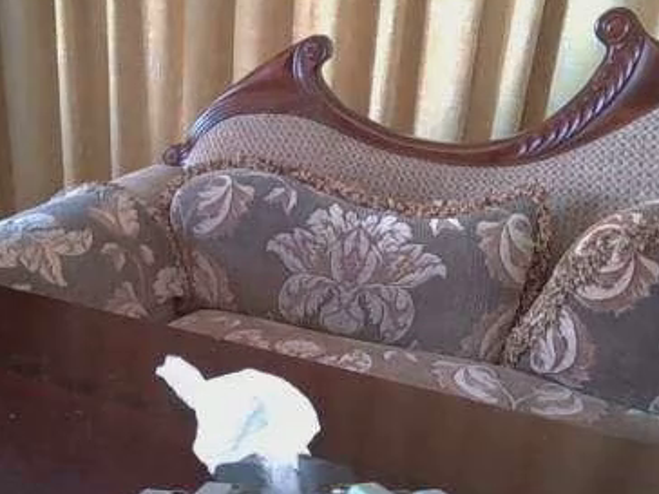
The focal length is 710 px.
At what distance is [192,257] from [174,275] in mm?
55

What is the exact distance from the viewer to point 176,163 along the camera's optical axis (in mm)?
1623

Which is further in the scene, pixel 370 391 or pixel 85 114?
pixel 85 114

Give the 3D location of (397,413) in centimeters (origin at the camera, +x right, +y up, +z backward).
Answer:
(3.0, -7.5, -32.0)

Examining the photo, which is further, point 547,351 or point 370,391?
point 547,351

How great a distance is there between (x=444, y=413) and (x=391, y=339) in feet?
3.136

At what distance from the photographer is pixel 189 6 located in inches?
84.50

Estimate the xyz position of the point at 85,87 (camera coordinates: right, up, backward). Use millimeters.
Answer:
(-800, 524, -2306)

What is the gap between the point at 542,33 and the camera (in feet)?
6.171

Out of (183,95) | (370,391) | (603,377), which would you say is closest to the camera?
(370,391)

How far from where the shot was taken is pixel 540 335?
3.926 feet

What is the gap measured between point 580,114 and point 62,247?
3.190ft

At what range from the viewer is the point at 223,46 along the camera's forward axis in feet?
7.086

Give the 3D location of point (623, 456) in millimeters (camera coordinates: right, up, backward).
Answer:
(119, -86, -296)

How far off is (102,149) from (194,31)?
0.510 metres

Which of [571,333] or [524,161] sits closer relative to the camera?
[571,333]

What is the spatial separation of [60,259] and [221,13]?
1230mm

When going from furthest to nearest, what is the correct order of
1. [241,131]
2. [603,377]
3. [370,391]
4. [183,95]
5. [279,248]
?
1. [183,95]
2. [241,131]
3. [279,248]
4. [603,377]
5. [370,391]

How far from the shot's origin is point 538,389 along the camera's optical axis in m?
1.151

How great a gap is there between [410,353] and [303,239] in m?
0.280

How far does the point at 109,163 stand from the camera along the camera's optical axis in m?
2.360

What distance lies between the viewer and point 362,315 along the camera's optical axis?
1274 millimetres

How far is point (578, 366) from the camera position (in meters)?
1.159
